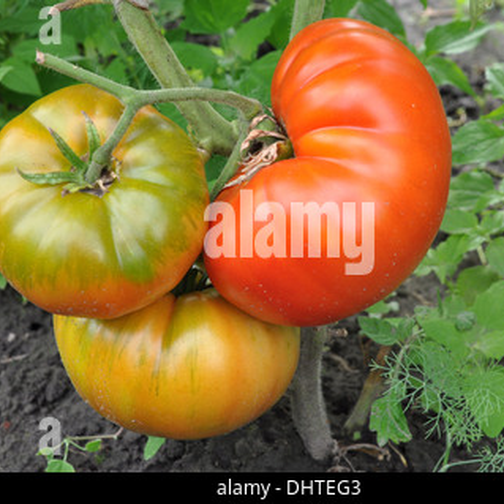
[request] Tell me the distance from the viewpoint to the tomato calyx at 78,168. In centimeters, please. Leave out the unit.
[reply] 40.2
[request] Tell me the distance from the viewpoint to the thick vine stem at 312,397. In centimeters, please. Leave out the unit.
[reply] 51.4
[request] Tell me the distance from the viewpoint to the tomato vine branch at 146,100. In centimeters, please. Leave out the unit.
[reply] 39.8
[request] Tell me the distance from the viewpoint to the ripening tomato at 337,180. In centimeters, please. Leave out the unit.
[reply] 39.9
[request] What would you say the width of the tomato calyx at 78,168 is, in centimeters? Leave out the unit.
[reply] 3.2
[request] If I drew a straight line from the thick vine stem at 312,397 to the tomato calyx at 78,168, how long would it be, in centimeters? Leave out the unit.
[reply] 16.6
